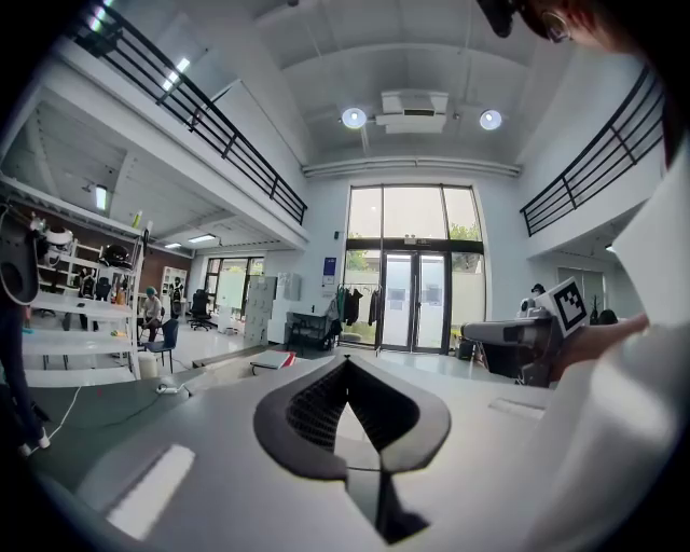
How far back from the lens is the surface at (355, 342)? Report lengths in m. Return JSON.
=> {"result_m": 3.81}
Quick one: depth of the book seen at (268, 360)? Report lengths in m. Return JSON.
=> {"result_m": 0.75}
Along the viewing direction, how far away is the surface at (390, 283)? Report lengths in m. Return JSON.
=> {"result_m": 3.81}
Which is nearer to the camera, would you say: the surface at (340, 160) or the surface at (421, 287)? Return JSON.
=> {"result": "surface at (421, 287)"}
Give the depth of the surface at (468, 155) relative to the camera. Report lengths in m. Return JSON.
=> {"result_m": 3.22}
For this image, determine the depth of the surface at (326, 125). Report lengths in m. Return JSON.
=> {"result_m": 3.57}
